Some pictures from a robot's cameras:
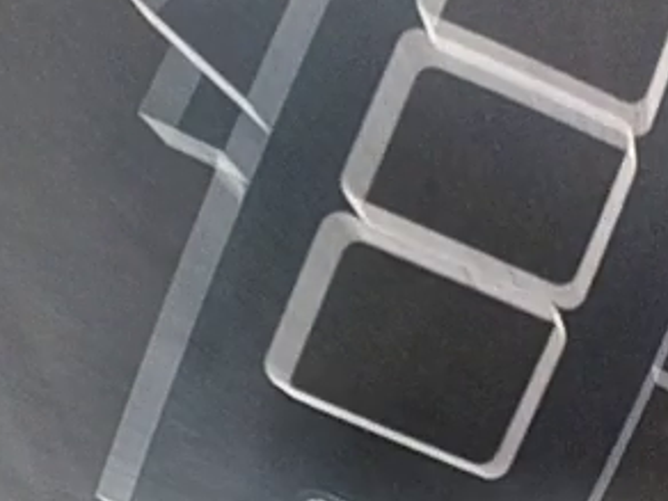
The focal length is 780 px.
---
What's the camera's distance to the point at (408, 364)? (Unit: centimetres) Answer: Approximately 14.2 cm
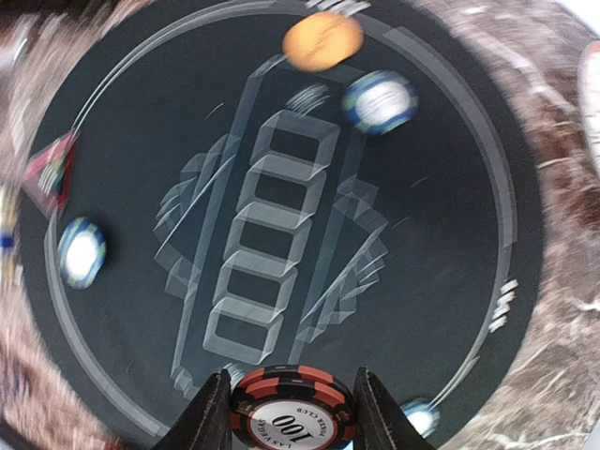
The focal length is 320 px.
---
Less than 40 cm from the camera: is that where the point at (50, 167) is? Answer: Yep
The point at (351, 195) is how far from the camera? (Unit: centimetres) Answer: Approximately 22.5 cm
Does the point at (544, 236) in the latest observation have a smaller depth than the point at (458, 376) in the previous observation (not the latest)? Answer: Nope
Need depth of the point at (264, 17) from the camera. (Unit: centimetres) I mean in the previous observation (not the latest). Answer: Approximately 14.3 cm
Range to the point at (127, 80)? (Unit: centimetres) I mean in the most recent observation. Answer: Approximately 22.7 cm
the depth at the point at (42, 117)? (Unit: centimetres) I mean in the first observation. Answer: Approximately 14.7 cm
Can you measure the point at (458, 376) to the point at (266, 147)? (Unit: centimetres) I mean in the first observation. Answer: Approximately 5.5 cm
